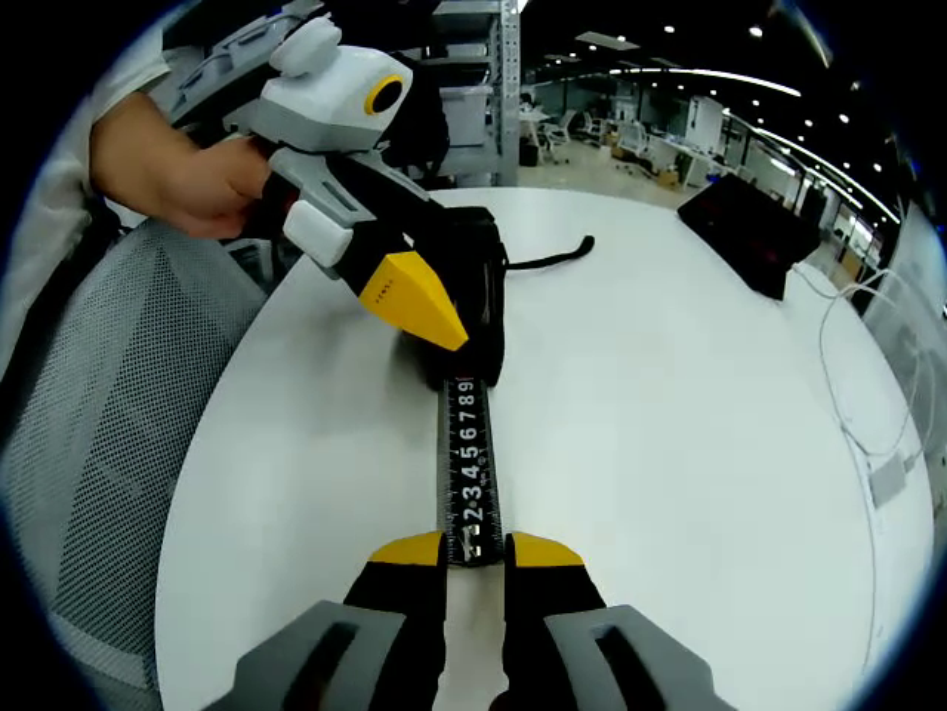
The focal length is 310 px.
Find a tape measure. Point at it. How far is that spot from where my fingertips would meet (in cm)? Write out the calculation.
Where the fingertips would meet: pixel (487, 519), depth ≈ 12.5 cm
Tape measure: pixel (468, 511), depth ≈ 11.5 cm
Forward = object depth - fingertip depth = 11.5 - 12.5 = -1.0 cm
Right of the fingertips ≈ -0.8 cm
Down from the fingertips ≈ -0.9 cm
Straight-line distance = sqrt(forward^2 + right^2 + down^2) = sqrt((-1.0)^2 + (-0.8)^2 + (-0.9)^2) = 1.6 cm
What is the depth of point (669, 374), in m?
0.19
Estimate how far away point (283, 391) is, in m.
0.18
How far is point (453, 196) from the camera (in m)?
0.41
